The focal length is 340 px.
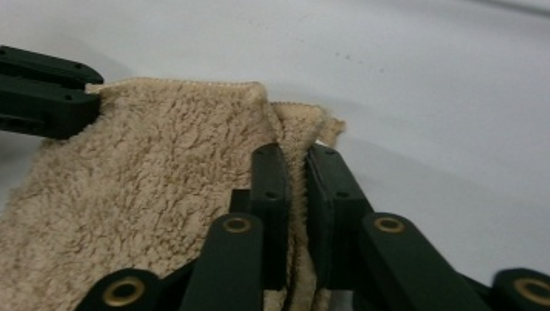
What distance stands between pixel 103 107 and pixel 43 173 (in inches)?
1.37

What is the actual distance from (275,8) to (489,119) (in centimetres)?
10.5

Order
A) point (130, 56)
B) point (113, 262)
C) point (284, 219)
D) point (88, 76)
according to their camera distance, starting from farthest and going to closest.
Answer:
point (130, 56) > point (88, 76) > point (113, 262) > point (284, 219)

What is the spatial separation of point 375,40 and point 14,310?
0.520ft

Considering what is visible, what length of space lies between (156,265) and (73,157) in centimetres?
6.3

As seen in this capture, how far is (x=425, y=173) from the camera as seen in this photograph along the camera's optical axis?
0.12 meters

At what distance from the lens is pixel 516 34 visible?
129 mm

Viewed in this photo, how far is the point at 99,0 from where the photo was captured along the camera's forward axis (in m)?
0.20

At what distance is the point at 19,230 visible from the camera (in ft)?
0.38

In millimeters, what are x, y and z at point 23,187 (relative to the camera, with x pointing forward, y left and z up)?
(129, 100, -13)

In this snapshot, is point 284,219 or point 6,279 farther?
point 6,279

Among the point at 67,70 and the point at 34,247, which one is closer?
the point at 34,247

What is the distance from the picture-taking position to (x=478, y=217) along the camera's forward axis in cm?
10.7

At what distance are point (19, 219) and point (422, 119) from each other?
0.15m

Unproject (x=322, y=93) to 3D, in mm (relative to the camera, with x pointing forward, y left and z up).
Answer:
(137, -19, 26)

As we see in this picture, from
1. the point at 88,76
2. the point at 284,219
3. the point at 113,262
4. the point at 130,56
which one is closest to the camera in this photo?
the point at 284,219

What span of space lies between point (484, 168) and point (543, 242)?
26 mm

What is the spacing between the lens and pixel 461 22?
13.6cm

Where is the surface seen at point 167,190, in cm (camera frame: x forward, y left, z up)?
(10.6, 3.5, -1.1)

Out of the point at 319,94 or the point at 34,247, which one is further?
the point at 319,94

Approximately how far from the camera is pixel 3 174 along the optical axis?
0.521 ft

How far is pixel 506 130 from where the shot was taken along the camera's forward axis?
0.12 m

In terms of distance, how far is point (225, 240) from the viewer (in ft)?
0.21
